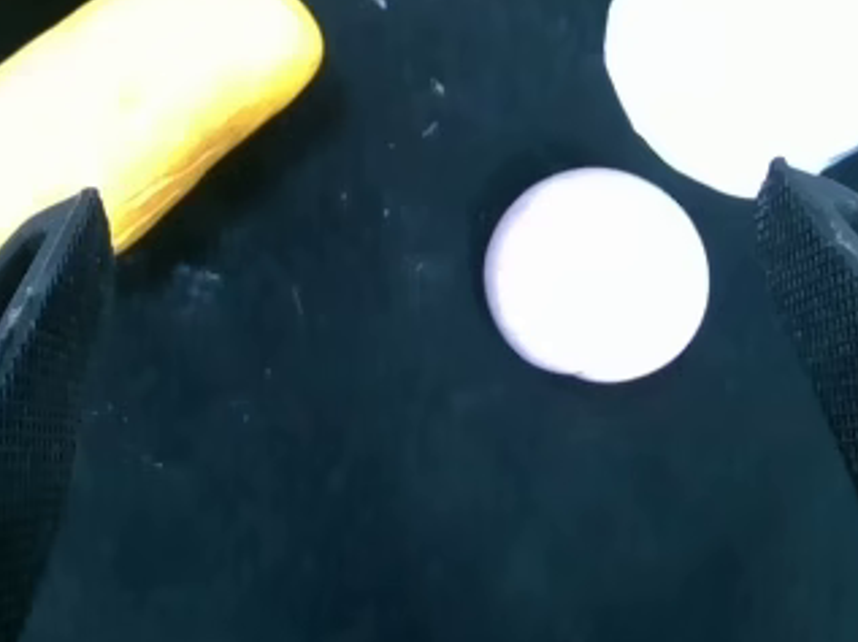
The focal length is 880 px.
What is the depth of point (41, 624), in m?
0.235
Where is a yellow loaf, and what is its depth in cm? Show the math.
Location: (142, 88)
Opposite edges: (43, 33), (187, 192)
Size in pixels = sqrt((187 - 43)^2 + (192 - 33)^2) = 215 px
True size: about 5.6 cm
Depth = focal length * true size / size in pixels = 880 * 5.6 / 215 = 22.9 cm
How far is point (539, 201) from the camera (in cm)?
26.9
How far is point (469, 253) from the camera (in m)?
0.292
